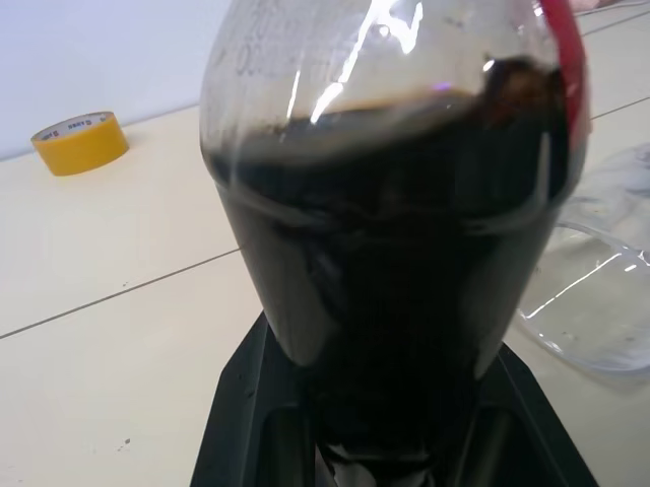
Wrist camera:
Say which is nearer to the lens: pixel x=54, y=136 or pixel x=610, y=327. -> Pixel x=610, y=327.
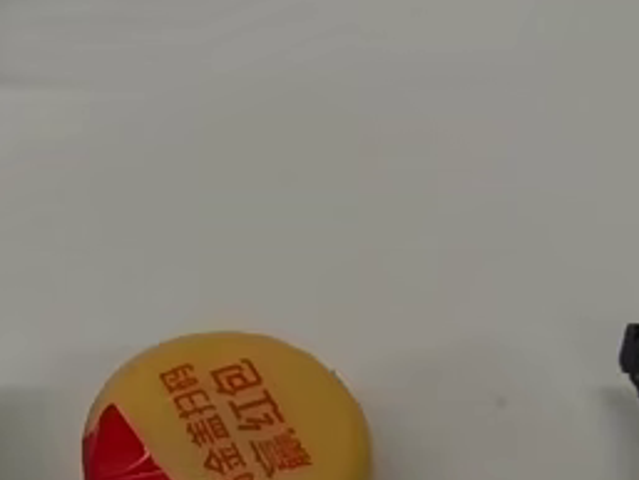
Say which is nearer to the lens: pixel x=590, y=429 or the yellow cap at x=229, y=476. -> The yellow cap at x=229, y=476.
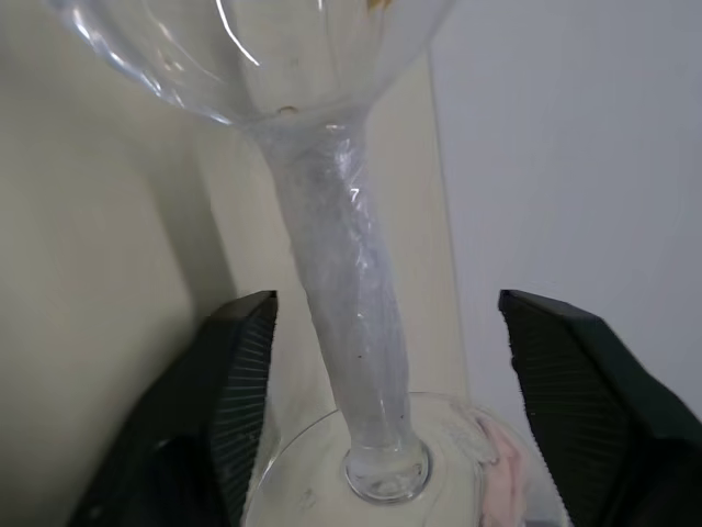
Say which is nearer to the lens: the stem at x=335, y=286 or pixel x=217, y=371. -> Pixel x=217, y=371.
